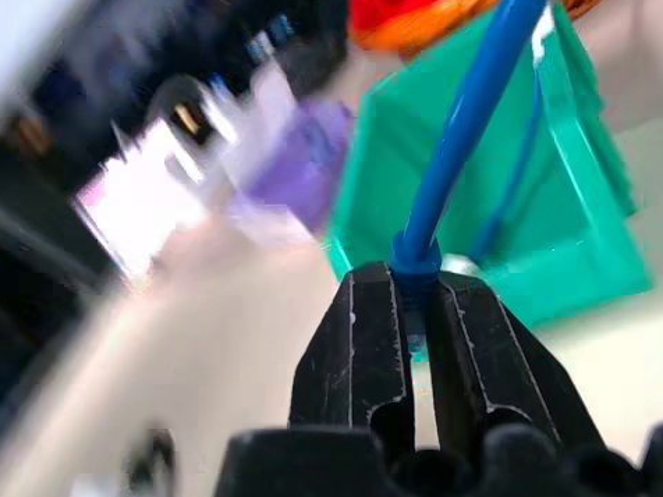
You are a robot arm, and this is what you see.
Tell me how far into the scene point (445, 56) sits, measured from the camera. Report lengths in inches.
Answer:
About 11.0 inches
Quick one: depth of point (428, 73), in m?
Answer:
About 0.288 meters
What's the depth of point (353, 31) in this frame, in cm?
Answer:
About 40.6 centimeters
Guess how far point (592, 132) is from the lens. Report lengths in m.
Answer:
About 0.198 meters
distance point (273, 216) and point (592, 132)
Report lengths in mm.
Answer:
About 280 millimeters
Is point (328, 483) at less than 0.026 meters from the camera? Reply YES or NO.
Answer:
NO
